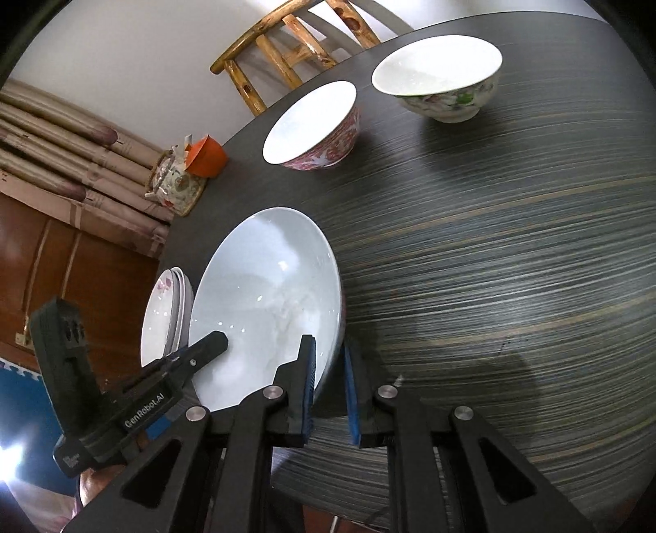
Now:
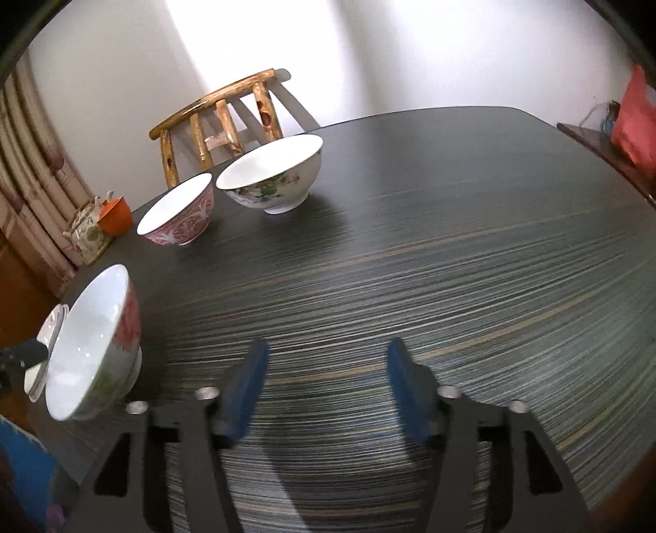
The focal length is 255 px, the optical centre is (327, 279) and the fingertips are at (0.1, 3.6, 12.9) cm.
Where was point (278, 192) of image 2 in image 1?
[474, 101]
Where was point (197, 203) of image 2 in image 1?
[352, 115]
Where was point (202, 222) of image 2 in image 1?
[355, 137]
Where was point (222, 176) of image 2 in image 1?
[375, 82]
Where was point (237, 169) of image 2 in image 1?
[387, 73]
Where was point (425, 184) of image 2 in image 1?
[596, 107]
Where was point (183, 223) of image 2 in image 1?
[339, 140]
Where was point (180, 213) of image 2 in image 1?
[336, 129]
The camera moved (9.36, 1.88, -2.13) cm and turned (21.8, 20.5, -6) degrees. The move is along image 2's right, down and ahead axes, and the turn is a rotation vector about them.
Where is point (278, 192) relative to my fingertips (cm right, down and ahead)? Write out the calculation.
In image 1: (474, 101)
Lens distortion: too large to triangulate
Depth ≈ 20.0 cm
Right of the camera ≈ -4.0 cm
Down from the camera ≈ -7.2 cm
Offset = (right, down, depth) - fingertips = (-4.0, -7.2, 20.0) - (0.1, 3.6, 12.9) = (-4.1, -10.8, 7.1) cm
Between the fingers? no
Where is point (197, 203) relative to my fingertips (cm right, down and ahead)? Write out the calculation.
In image 1: (352, 115)
Lens distortion: too large to triangulate
Depth ≈ 23.0 cm
Right of the camera ≈ -13.4 cm
Down from the camera ≈ -7.8 cm
Offset = (right, down, depth) - fingertips = (-13.4, -7.8, 23.0) - (0.1, 3.6, 12.9) = (-13.5, -11.4, 10.1) cm
Between the fingers? no
